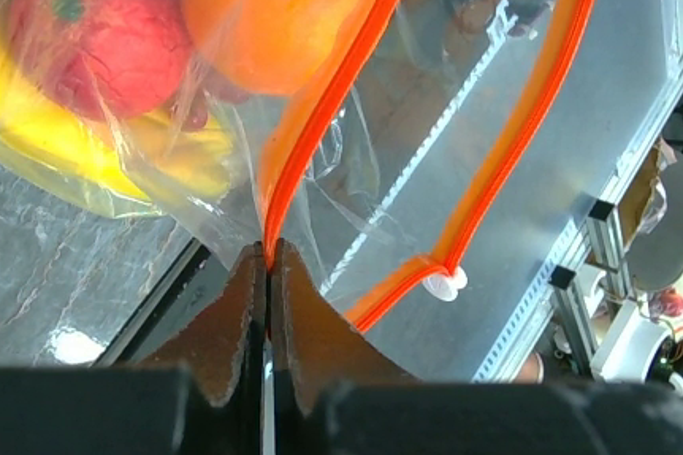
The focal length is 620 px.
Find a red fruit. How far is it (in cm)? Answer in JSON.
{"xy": [97, 32], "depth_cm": 20.9}
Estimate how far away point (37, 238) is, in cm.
32.5
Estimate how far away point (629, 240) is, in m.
1.302
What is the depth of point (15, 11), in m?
0.214
